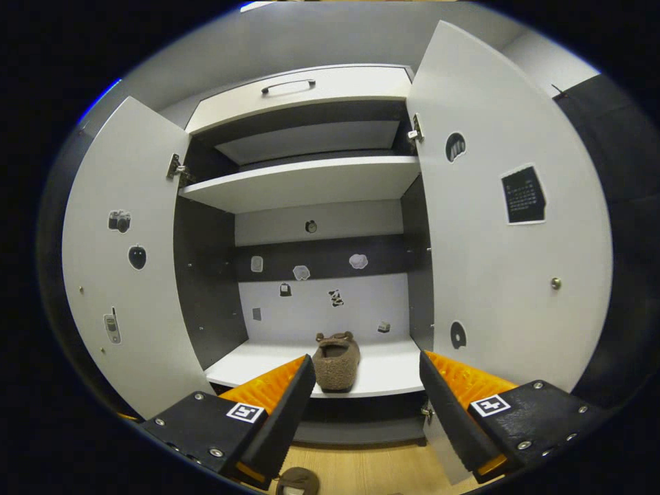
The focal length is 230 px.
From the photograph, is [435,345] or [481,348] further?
[435,345]

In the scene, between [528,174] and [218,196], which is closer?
[528,174]

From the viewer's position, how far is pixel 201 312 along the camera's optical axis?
445 mm

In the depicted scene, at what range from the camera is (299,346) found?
57.6cm

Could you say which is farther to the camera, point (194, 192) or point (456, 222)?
point (194, 192)

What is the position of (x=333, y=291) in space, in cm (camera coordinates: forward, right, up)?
(62.3, 0.9, -14.3)

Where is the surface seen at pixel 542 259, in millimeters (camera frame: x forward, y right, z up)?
(91, 135, -8)

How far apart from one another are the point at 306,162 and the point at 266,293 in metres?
0.455

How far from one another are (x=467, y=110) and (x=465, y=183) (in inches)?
3.65

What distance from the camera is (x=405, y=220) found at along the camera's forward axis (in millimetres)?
573

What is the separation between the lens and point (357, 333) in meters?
0.608

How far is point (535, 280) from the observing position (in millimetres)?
98

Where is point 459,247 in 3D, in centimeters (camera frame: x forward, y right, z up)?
(21.9, 14.6, 0.1)

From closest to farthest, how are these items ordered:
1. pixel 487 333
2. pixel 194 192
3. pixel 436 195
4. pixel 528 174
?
pixel 528 174, pixel 487 333, pixel 436 195, pixel 194 192

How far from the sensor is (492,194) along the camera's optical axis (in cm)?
14.4

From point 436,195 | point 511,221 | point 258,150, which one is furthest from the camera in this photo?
point 258,150

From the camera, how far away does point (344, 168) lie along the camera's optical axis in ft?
1.222

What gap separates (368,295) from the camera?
612mm

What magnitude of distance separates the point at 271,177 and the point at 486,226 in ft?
1.210

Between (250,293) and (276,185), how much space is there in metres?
0.393

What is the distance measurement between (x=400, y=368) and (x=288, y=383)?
399 mm

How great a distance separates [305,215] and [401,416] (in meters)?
0.718

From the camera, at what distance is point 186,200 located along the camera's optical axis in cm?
41.9
